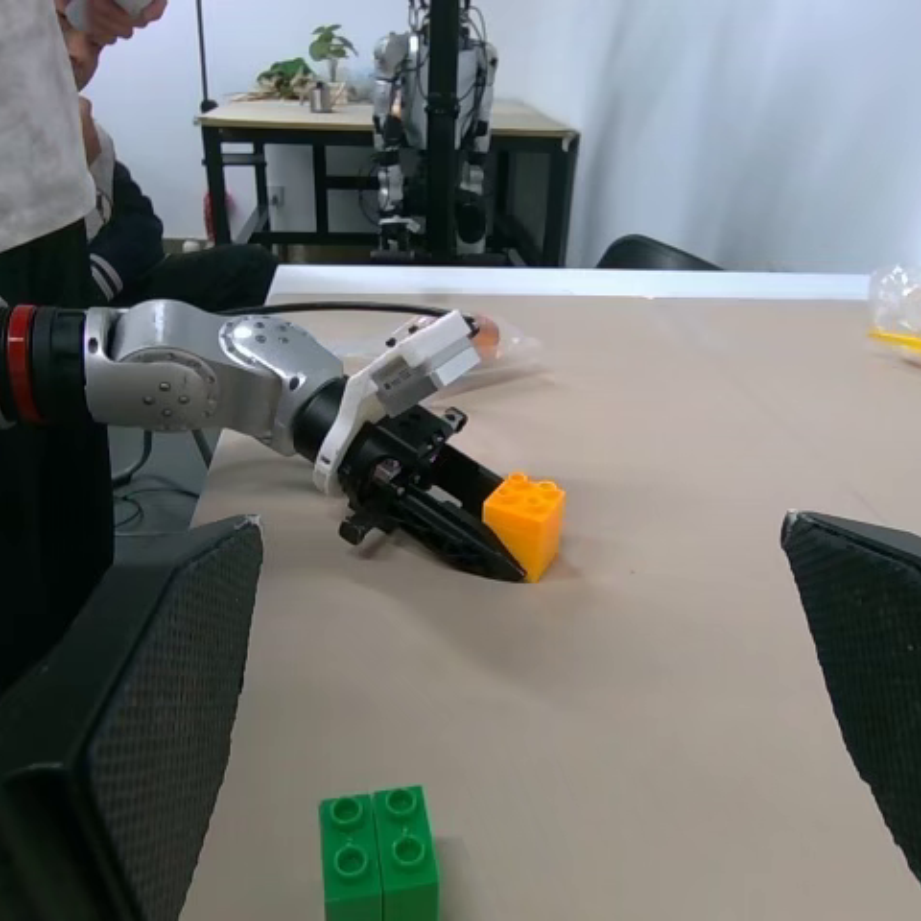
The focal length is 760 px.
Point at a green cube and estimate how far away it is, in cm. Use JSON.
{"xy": [350, 839], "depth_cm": 20.5}
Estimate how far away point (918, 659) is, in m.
0.073
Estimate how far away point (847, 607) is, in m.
0.086
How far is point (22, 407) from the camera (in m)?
0.349
